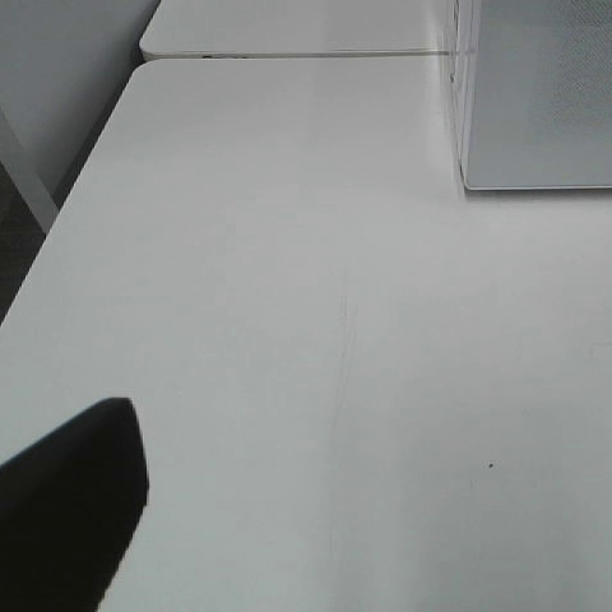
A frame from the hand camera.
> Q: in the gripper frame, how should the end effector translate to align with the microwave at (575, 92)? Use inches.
5.3 to the right / 1.4 up
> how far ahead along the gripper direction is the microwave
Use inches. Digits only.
14.8
